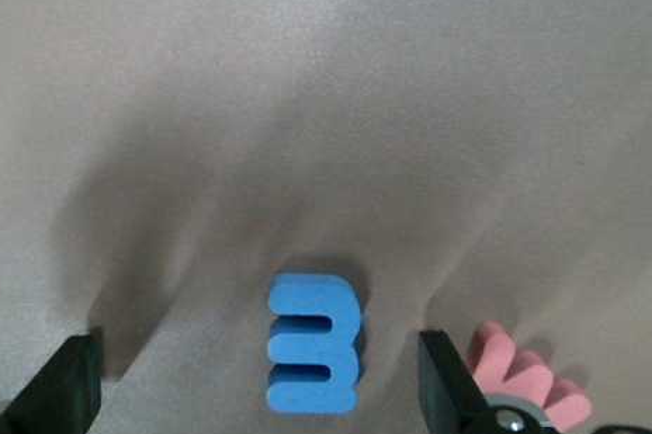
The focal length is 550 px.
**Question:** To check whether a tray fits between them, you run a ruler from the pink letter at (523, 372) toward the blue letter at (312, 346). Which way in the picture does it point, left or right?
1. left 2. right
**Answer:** 1. left

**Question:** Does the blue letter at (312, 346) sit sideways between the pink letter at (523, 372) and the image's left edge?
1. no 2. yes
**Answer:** 2. yes

